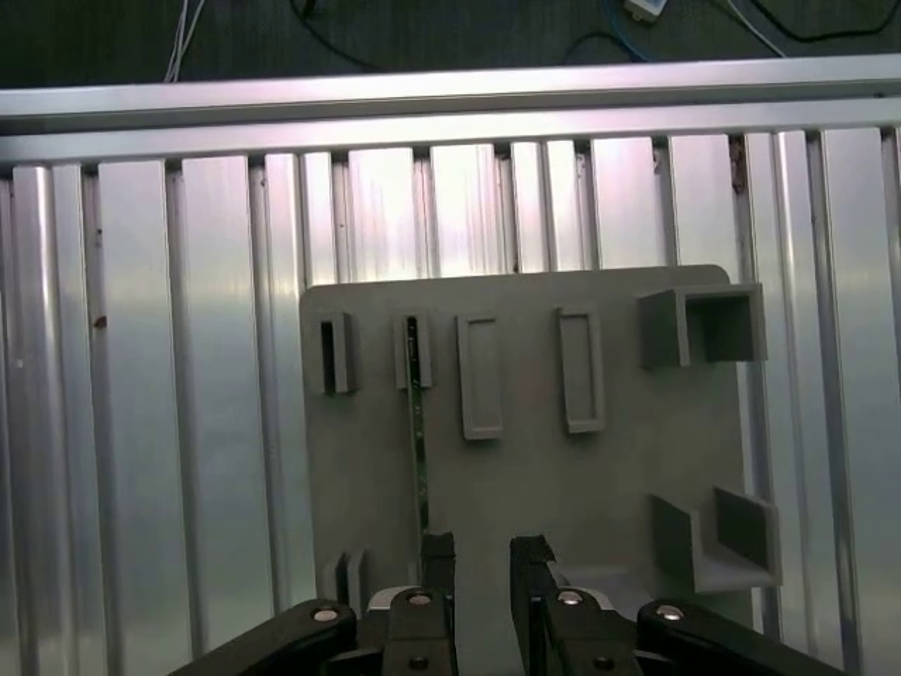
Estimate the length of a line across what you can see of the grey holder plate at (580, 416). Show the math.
Actual size ≈ 20.4 cm
Opposite edges: (313, 485), (741, 461)
Apparent size = √((741 - 313)² + (485 - 461)²) = 429 px
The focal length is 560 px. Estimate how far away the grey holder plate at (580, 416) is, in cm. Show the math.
Distance = focal length · actual size / apparent size = 560 · 20.4 / 429 = 26.6 cm
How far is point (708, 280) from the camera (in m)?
0.267
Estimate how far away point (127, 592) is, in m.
0.259
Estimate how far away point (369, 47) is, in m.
1.112
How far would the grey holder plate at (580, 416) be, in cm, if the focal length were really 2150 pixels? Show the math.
Distance = focal length · actual size / apparent size = 2150 · 20.4 / 429 = 102.2 cm
